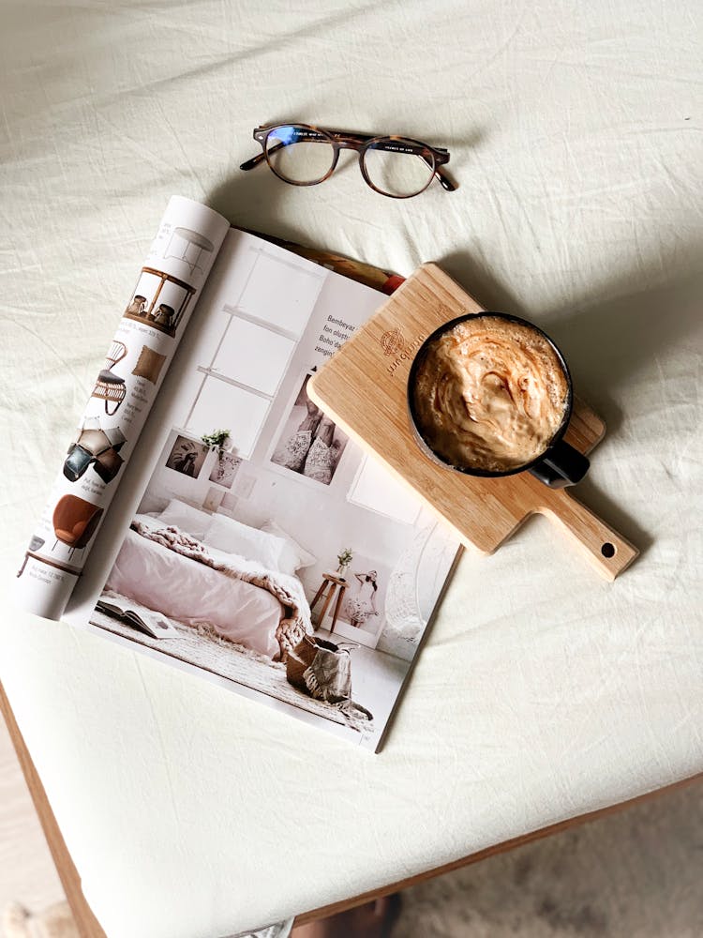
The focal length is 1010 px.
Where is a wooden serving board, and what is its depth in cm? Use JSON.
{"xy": [392, 438], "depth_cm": 68.0}
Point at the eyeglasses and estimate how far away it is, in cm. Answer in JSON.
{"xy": [374, 158], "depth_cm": 70.8}
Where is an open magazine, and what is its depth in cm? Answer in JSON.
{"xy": [238, 490], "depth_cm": 70.5}
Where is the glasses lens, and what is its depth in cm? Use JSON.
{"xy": [299, 154], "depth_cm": 70.9}
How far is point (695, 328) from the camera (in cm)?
70.5
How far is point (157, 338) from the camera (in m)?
0.683
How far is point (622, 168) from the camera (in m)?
0.705
